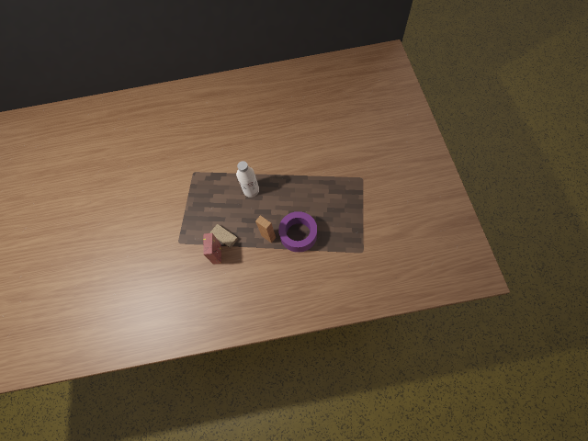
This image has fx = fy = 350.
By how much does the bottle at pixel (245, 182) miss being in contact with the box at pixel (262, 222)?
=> Approx. 13 cm
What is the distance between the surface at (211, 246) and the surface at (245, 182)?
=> Approx. 22 cm
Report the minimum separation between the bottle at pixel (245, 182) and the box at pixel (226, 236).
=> Approx. 13 cm
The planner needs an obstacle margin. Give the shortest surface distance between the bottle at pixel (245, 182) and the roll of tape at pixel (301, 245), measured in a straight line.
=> Approx. 14 cm
